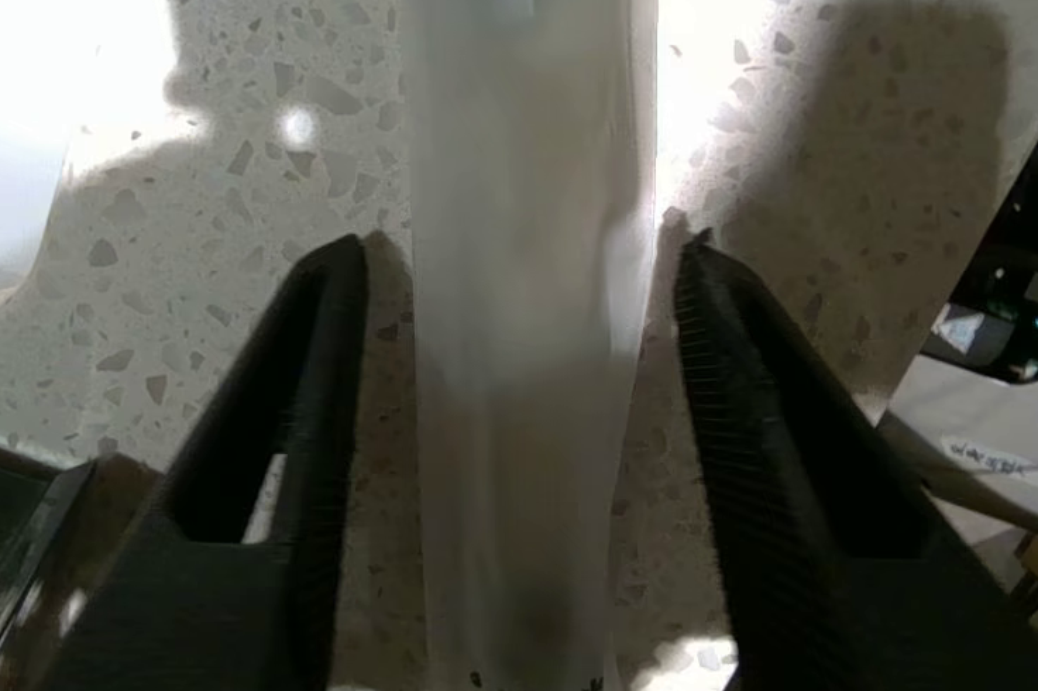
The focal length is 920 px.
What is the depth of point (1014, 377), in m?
0.784
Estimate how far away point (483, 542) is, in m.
0.127
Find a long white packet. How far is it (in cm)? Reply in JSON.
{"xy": [523, 264], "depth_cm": 11.9}
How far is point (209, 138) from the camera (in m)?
0.126
